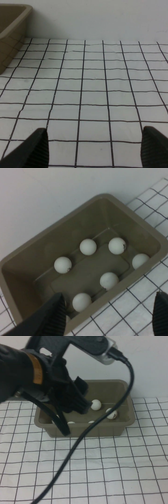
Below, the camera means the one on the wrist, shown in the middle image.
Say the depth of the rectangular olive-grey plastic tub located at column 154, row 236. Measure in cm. 39.2cm from the camera.
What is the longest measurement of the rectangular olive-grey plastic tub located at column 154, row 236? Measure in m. Probably 0.293m.
